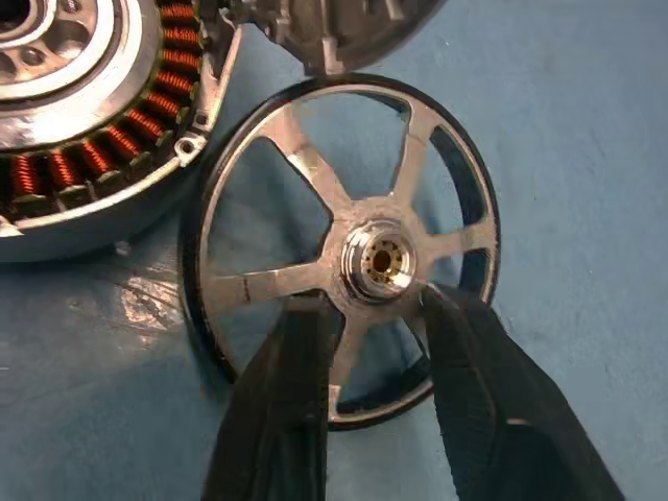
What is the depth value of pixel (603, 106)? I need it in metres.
Depth: 0.210 m.
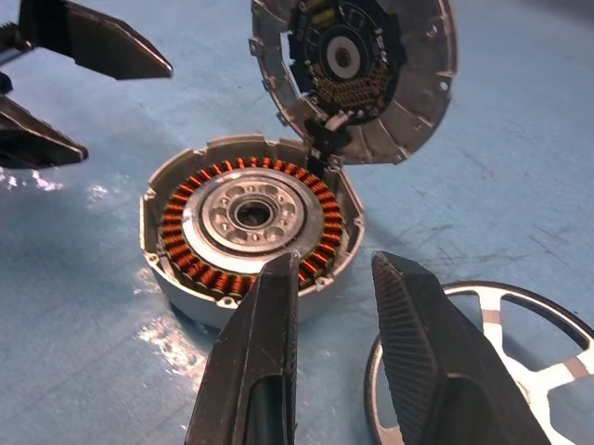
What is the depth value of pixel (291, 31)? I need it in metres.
Depth: 0.154 m.
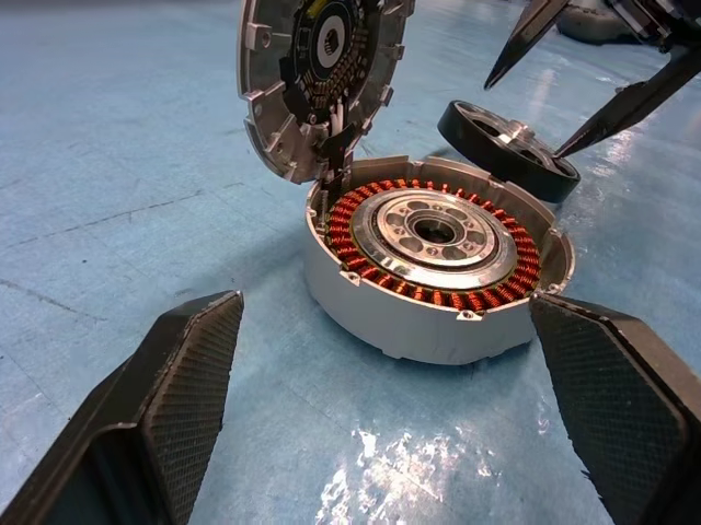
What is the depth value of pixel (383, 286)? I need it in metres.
Depth: 0.132 m.
